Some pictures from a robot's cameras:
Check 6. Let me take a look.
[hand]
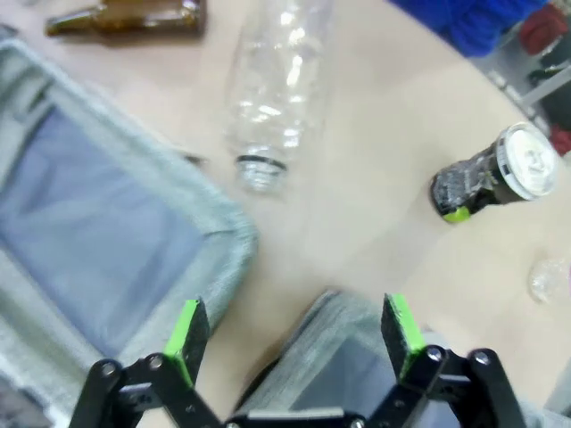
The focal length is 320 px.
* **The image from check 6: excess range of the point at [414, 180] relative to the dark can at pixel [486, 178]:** 96 mm.
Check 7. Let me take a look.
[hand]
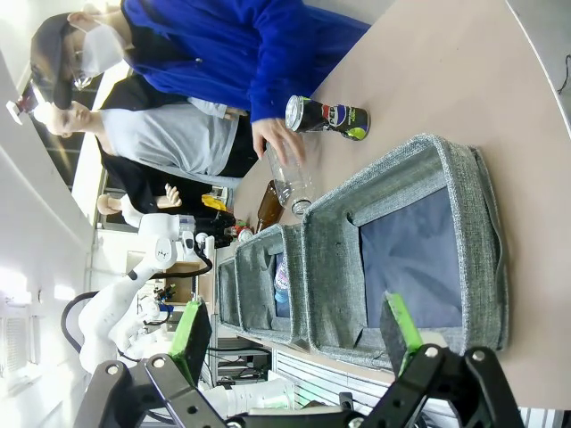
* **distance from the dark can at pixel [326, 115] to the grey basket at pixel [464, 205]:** 293 mm.
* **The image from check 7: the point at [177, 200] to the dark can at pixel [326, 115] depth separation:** 658 mm.
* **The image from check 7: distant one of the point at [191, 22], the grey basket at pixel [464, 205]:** The point at [191, 22].
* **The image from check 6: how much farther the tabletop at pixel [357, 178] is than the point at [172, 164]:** 101 mm.
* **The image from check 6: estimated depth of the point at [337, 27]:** 320 mm.
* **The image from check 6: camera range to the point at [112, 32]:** 262 mm.
